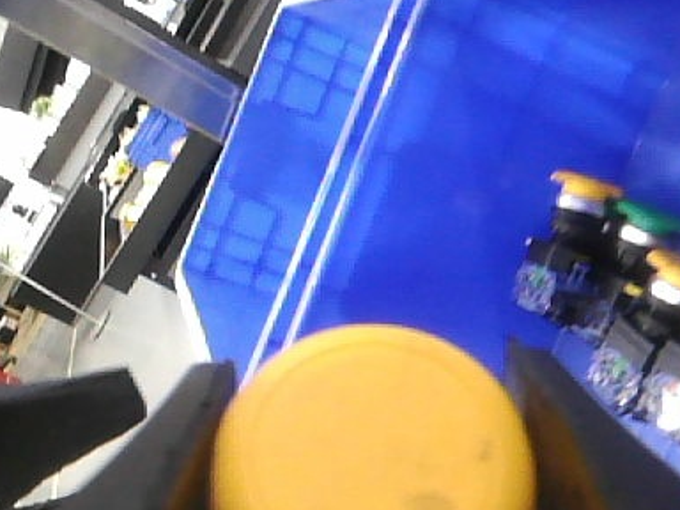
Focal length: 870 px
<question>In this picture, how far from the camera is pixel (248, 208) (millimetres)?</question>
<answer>roughly 949 millimetres</answer>
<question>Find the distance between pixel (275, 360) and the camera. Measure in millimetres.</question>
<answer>roughly 110 millimetres</answer>
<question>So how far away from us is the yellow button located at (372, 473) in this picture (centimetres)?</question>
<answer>roughly 9.9 centimetres</answer>
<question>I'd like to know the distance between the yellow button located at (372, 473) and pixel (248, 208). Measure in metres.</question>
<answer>roughly 0.860 metres</answer>
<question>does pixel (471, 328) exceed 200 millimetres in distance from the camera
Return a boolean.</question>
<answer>true</answer>
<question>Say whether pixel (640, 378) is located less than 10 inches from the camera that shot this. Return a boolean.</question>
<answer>false</answer>
